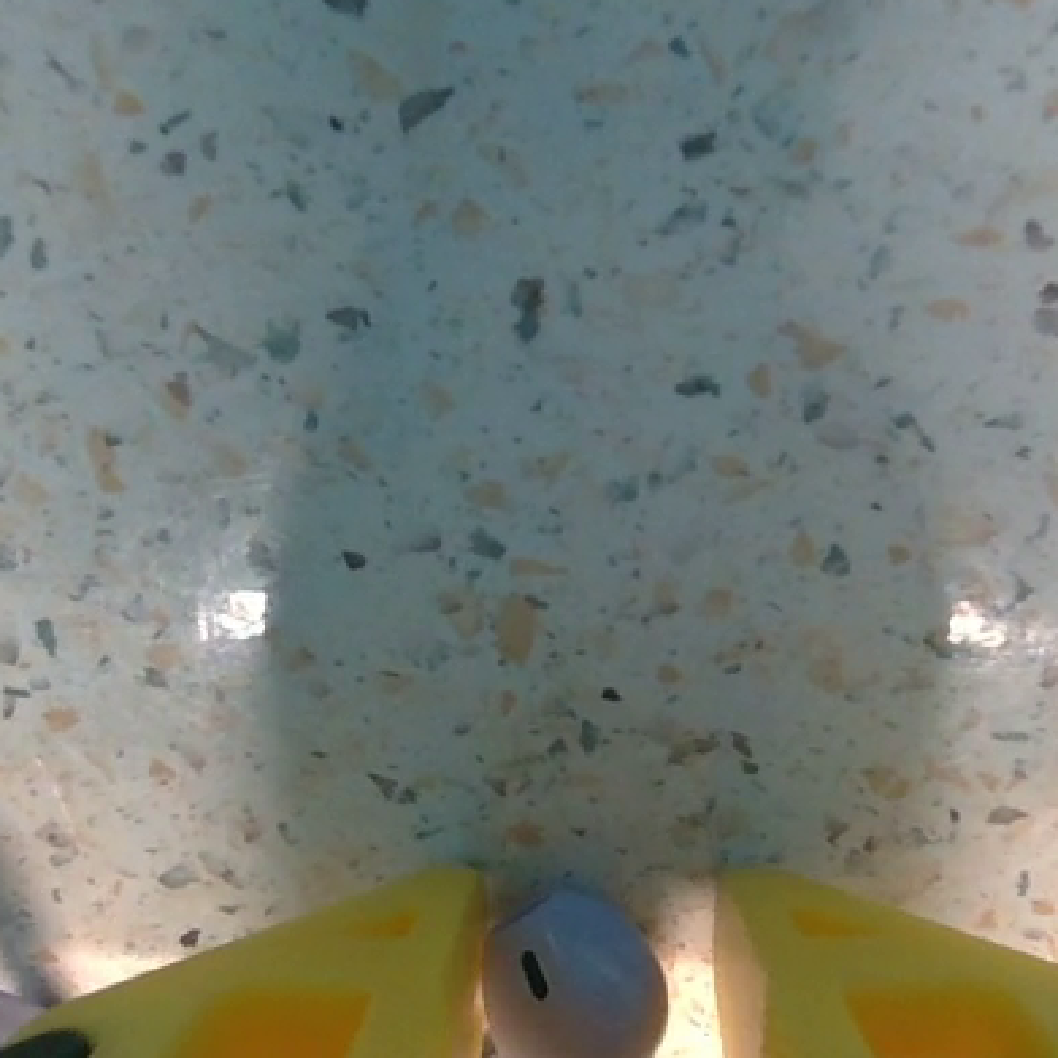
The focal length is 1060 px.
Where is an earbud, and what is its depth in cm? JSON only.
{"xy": [572, 983], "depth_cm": 8.4}
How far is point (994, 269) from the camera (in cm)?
7.0
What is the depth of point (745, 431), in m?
0.075
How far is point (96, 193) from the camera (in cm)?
6.9
